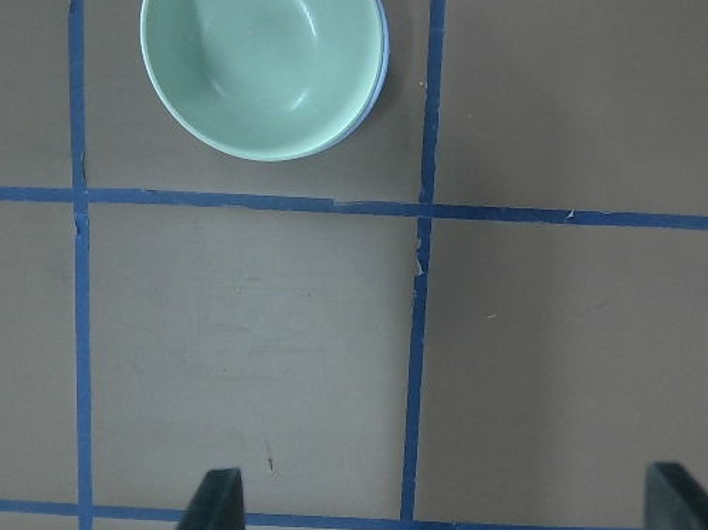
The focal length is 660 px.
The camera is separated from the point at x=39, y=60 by 0.456 meters.
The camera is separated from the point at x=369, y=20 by 0.391 meters.
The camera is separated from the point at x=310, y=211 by 0.463 meters.
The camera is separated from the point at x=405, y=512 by 0.499 meters.
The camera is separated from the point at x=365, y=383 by 0.483 meters.
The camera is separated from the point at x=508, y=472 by 0.489 meters.
